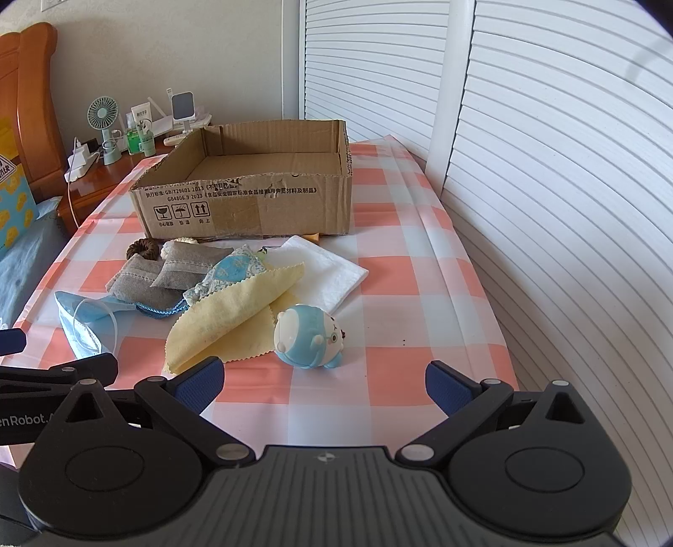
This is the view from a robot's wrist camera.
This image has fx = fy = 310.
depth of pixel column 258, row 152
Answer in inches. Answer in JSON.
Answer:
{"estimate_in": 20.1}
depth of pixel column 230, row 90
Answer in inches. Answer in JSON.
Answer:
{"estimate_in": 36.2}
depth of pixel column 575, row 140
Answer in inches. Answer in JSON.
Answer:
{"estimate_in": 9.4}
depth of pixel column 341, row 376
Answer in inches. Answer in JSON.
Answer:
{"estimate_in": 9.0}
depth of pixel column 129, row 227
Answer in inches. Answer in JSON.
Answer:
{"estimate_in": 15.0}
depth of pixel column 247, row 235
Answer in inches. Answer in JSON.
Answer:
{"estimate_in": 13.8}
